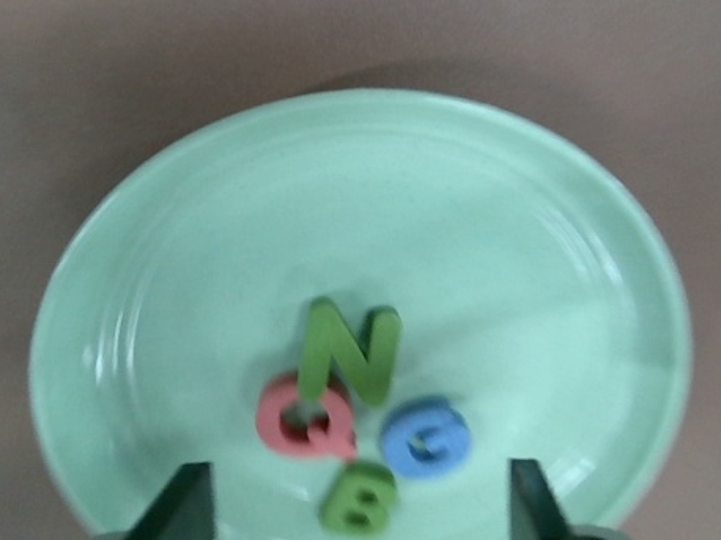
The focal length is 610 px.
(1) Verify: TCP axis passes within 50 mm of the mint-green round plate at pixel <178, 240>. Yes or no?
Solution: No
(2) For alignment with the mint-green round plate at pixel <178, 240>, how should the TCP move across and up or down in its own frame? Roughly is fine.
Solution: Left by 5 cm; up by 6 cm
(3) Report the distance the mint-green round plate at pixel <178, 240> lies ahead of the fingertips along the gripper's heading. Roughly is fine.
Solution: 2 cm
